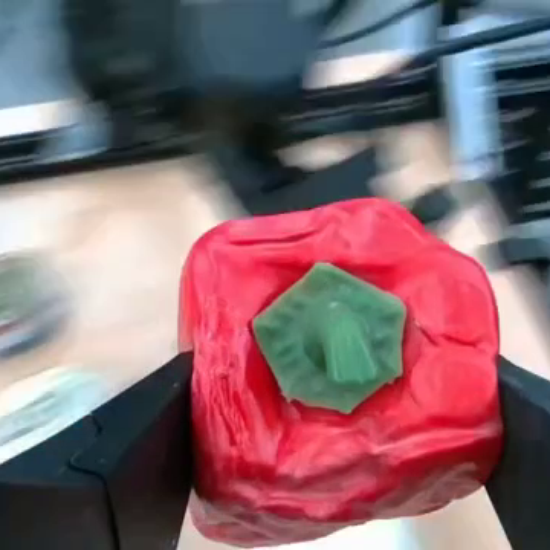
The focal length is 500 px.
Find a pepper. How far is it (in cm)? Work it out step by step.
Position in the image: (341, 318)
Edges: (193, 380), (496, 359)
Span in pixels = √((496 - 193)² + (380 - 359)²) = 304 px
Real span ≈ 5.3 cm
Depth = focal length · real span / span in pixels = 500 · 5.3 / 304 = 8.7 cm
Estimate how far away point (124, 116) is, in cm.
54.4
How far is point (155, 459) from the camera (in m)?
0.074
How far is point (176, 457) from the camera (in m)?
0.083
